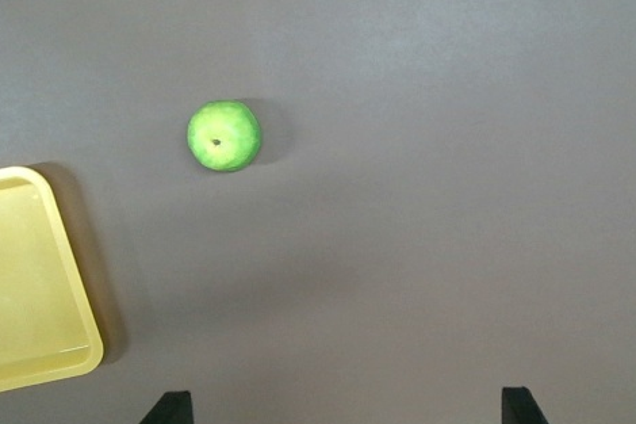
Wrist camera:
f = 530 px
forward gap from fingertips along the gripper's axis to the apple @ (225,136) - 0.406 meters
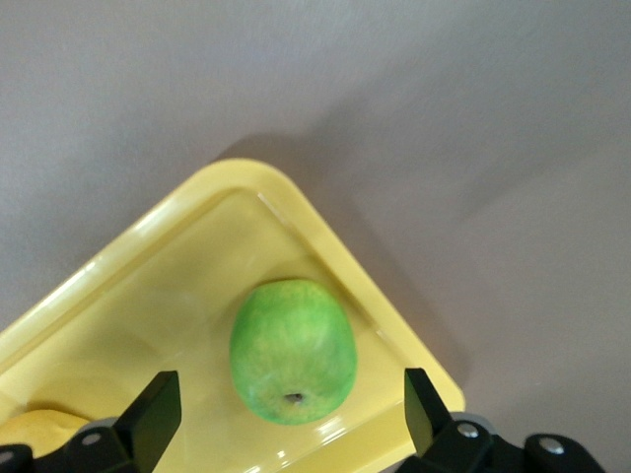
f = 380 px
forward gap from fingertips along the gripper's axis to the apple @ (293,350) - 0.035 meters
